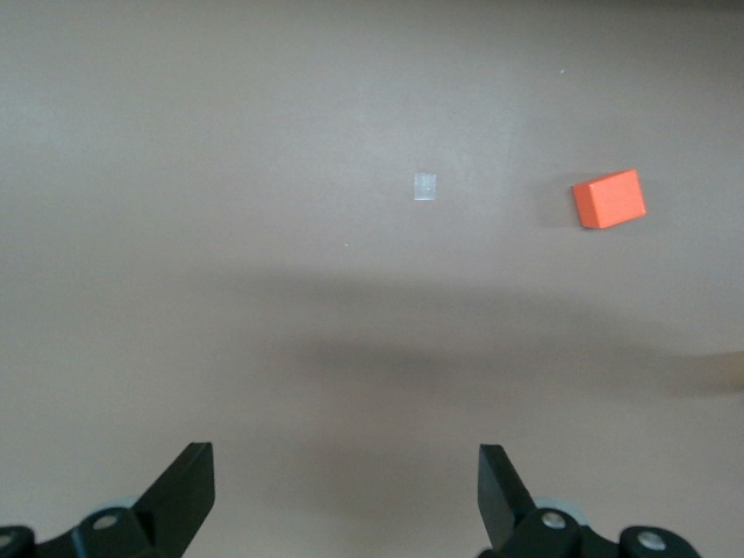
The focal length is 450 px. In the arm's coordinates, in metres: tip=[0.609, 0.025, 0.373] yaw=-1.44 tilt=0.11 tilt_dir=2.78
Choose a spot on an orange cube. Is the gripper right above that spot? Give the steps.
Orange cube: at (610, 198)
Going straight down, the gripper lands at: (384, 276)
Error right in the image ~ 0.238 m
Error up in the image ~ 0.088 m
Image right, in the arm's axes = (cos(yaw), sin(yaw)) = (cos(-1.44), sin(-1.44)) = (0.130, -0.991)
Image up, in the arm's axes = (-sin(yaw), cos(yaw)) = (0.991, 0.130)
Move = error right * image right + error up * image up = 0.238 * (0.130, -0.991) + 0.088 * (0.991, 0.130) = (0.118, -0.224) m
Target = tip + move = (0.609, 0.025) + (0.118, -0.224) = (0.727, -0.199) m
Distance to move = sqrt(0.118**2 + (-0.224)**2) = 0.253 m
Lined up (within 0.02 m)? 0.253 >= 0.02, so no
